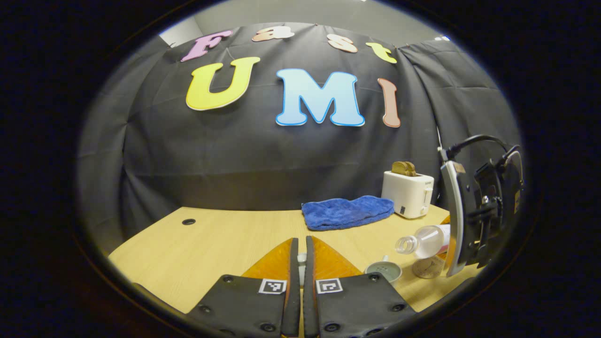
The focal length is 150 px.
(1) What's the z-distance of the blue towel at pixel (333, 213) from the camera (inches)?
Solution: 21.7
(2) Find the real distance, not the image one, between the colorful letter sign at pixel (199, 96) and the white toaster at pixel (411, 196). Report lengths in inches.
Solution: 39.8
